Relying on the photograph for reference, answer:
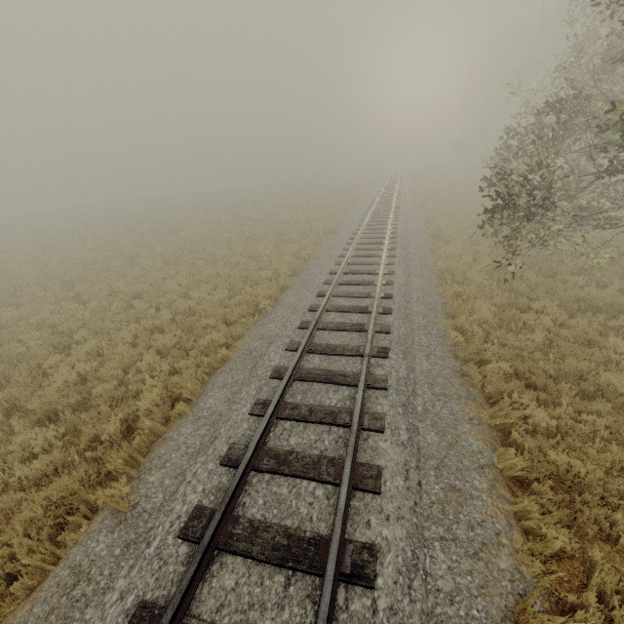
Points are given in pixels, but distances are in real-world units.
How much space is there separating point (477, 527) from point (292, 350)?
4831 mm

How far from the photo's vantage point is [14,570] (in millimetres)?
4238

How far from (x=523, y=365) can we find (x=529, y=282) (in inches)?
232

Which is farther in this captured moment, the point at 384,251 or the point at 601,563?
the point at 384,251

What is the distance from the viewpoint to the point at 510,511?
434 cm

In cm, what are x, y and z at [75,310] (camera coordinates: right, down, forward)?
(-928, -6, 1225)

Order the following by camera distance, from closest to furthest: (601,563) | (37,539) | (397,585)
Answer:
(397,585), (601,563), (37,539)

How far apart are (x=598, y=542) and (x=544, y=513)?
1.98 ft

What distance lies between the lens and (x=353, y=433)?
16.5ft

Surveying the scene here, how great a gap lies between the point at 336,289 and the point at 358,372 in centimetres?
480

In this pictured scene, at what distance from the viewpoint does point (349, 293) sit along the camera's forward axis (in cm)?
1037

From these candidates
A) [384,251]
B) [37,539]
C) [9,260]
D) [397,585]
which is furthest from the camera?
[9,260]

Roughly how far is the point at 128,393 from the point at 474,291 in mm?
10694

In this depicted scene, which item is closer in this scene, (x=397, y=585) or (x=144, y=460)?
(x=397, y=585)

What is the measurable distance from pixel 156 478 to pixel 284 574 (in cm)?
264

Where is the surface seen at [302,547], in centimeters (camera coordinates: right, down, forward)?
(-11, 285, 378)

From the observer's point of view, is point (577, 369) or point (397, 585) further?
point (577, 369)

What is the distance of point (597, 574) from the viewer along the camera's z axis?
11.3 feet

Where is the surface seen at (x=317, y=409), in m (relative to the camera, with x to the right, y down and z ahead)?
(0.10, 1.82, 5.79)

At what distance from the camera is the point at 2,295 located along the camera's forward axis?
14.0 m

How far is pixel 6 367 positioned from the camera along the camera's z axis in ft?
28.7

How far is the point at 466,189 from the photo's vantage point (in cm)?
3128
